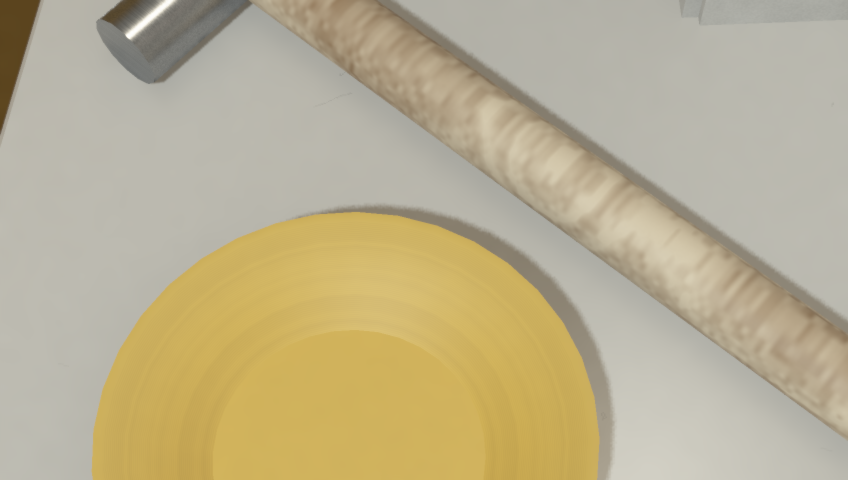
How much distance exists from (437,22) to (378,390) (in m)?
0.137

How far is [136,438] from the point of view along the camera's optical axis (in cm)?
42.2

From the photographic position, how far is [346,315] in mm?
449

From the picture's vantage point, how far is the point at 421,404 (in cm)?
43.8

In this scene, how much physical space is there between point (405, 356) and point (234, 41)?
13.2 cm

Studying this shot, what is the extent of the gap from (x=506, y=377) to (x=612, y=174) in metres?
0.070

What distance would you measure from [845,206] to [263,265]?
7.25 inches

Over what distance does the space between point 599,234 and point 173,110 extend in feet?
0.488

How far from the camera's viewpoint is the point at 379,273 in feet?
1.470

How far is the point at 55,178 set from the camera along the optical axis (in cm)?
48.0

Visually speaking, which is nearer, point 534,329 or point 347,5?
point 534,329

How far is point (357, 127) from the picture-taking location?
19.19 inches

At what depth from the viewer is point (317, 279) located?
448 mm

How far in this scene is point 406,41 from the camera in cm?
47.2

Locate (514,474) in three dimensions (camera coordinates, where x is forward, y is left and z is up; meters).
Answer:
(0.422, -0.026, -0.067)

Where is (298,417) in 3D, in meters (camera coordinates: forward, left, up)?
(0.437, 0.037, -0.052)

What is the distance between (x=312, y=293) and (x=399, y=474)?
0.061 m

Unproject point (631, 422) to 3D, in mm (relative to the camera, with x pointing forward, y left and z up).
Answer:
(439, -61, -54)

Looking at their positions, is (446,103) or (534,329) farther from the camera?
(446,103)

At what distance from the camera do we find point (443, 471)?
0.428 meters

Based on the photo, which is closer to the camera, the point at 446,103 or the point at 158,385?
the point at 158,385
